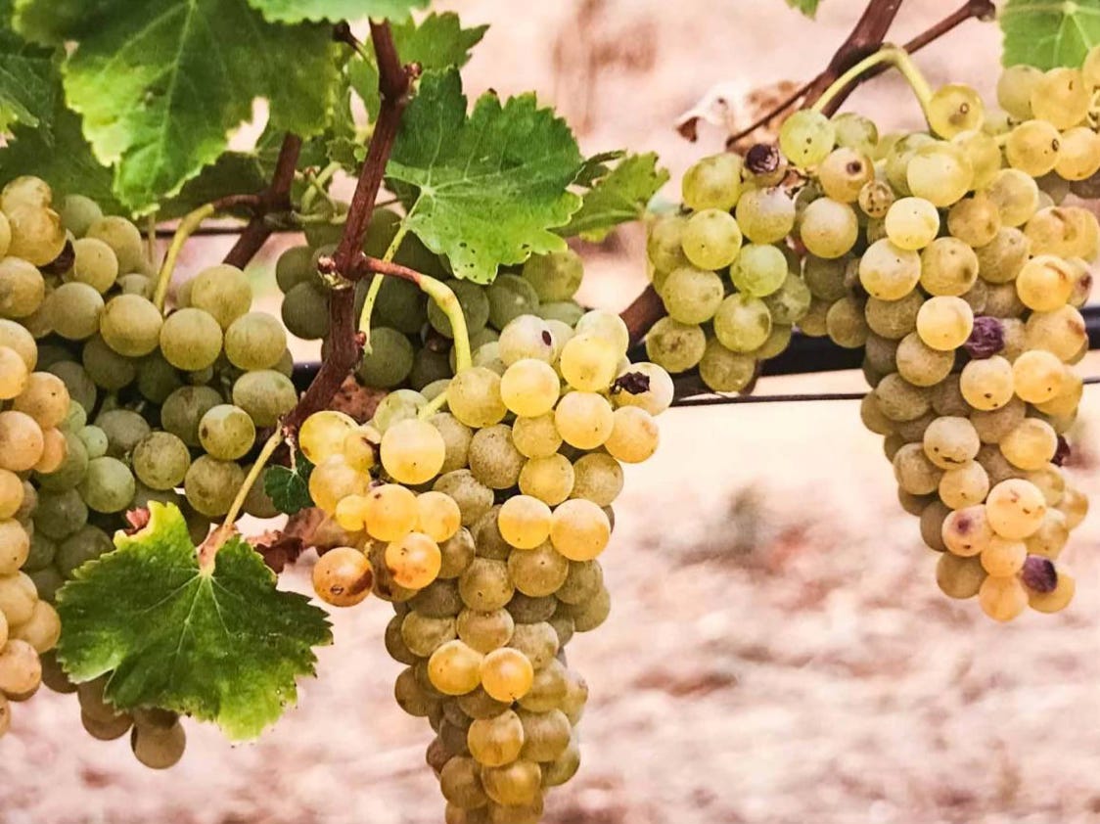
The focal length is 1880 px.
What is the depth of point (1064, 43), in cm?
52.5
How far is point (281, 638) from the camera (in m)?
0.44
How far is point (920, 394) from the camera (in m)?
0.49
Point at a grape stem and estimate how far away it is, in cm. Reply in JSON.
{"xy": [355, 226], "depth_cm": 42.0}
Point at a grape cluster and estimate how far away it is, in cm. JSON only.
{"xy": [420, 319], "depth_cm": 48.4}
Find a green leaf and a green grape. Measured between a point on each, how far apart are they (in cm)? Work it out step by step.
Green leaf: at (189, 629), depth ≈ 44.1 cm
Green grape: at (939, 174), depth ≈ 46.1 cm
Offset across the image ≈ 21.1 cm
Depth offset = 46.1 - 44.1 = 2.0 cm
Distance = √(offset across the image² + depth offset²) = √(21.1² + 2.0²) = 21.2 cm
